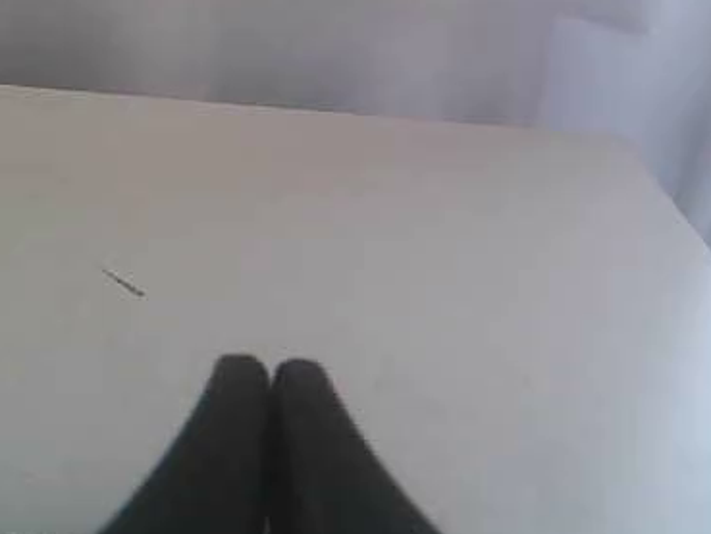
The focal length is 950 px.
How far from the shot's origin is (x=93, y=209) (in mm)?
558

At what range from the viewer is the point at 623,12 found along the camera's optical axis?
75.7 cm

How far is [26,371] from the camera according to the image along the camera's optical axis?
0.43 m

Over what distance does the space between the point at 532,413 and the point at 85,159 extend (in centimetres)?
33.9

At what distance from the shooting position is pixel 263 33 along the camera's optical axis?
29.80 inches

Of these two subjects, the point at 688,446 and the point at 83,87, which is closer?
the point at 688,446

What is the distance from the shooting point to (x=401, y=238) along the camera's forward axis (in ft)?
1.85

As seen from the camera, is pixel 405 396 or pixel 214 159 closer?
pixel 405 396

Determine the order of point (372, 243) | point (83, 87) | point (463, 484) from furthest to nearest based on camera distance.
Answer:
point (83, 87) → point (372, 243) → point (463, 484)

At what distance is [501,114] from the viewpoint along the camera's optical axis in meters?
0.80

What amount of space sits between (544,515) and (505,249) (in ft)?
0.68

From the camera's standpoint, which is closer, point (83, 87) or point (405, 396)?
point (405, 396)

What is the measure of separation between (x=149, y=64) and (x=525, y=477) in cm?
50.4

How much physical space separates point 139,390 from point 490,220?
10.29 inches

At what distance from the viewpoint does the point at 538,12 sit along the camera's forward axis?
2.478ft

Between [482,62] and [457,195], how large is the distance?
0.20 metres

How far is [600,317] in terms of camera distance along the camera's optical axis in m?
0.51

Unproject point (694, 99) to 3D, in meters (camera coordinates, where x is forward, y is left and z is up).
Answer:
(0.795, -0.274, 0.138)

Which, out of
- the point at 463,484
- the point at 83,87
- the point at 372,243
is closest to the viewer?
the point at 463,484

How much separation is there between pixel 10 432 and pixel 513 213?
34.0cm

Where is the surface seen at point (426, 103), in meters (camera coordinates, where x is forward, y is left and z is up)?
(0.793, -0.060, 0.137)

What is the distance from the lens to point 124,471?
381 mm

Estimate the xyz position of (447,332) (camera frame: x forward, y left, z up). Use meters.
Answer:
(0.486, -0.046, -0.032)
